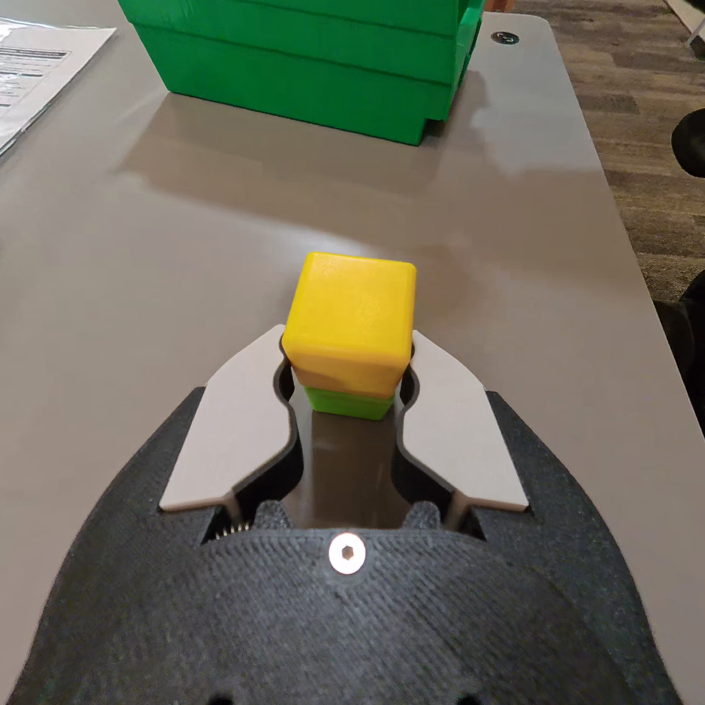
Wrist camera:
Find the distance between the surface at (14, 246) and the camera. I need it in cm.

Approx. 21.5 centimetres

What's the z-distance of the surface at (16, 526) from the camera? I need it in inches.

Approx. 5.6 inches

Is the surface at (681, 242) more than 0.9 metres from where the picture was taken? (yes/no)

Yes

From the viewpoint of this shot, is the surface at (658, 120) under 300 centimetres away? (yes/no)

Yes

